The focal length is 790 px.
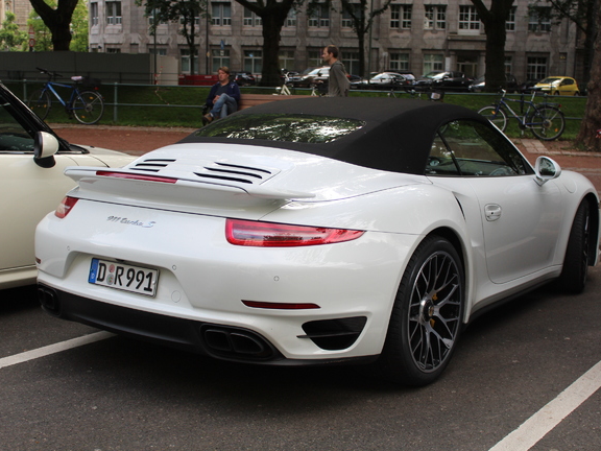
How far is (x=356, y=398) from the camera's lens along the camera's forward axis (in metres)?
3.62

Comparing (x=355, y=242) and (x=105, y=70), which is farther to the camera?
(x=105, y=70)

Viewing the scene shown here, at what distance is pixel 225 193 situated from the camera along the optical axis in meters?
3.27

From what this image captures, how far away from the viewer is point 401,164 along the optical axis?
13.1ft

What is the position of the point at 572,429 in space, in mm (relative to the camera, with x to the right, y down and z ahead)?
(1137, 853, 3291)

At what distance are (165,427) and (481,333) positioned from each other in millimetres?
2221

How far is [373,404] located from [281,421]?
0.45 m

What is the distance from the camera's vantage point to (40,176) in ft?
16.3

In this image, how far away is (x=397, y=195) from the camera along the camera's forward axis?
12.0 ft

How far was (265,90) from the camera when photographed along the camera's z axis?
22193mm

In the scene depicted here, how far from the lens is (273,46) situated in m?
30.1

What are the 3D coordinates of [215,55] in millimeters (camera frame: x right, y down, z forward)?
(-8108, -16169, 75232)

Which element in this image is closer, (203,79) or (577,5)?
(203,79)

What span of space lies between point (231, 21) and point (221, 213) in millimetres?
75050

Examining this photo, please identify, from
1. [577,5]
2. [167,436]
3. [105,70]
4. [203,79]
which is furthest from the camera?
[577,5]

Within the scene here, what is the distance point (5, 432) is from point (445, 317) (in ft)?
6.84

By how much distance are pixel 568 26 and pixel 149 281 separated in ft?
239

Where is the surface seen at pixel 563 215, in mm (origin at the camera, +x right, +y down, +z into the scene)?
(1766, -66, 5276)

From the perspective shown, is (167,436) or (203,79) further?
(203,79)

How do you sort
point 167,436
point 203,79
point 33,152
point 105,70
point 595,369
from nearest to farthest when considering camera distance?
1. point 167,436
2. point 595,369
3. point 33,152
4. point 105,70
5. point 203,79

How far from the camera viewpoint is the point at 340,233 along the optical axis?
10.8 ft

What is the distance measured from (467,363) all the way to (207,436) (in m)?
1.60

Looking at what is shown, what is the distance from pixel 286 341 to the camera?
323cm
